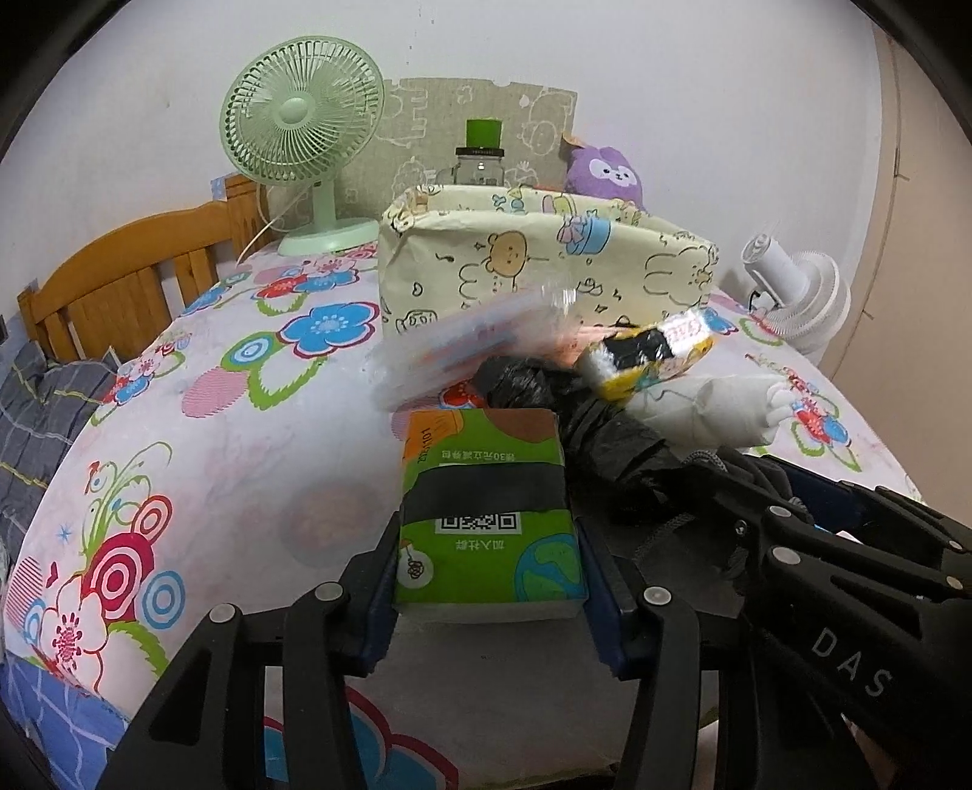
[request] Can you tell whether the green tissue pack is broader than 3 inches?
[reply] no
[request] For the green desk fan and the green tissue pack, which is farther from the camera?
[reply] green desk fan
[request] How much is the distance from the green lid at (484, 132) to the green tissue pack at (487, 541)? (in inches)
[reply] 22
